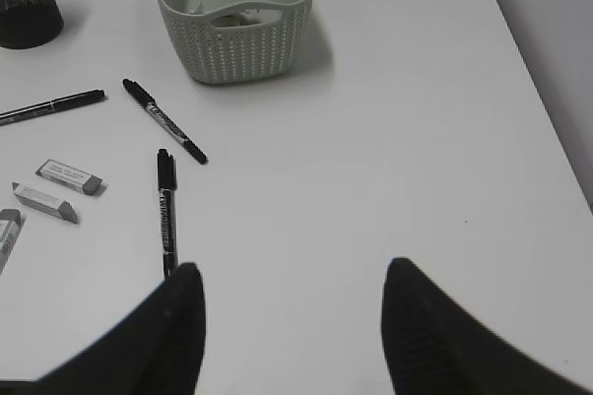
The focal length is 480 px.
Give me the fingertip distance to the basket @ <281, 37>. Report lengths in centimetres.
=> 39.8 cm.
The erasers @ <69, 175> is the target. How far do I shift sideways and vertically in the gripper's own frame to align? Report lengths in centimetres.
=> Left: 19.1 cm / down: 8.5 cm.
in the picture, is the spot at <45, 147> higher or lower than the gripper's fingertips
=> Higher.
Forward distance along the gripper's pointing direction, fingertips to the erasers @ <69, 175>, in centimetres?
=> 29.7 cm.
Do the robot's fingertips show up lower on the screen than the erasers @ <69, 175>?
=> Yes.
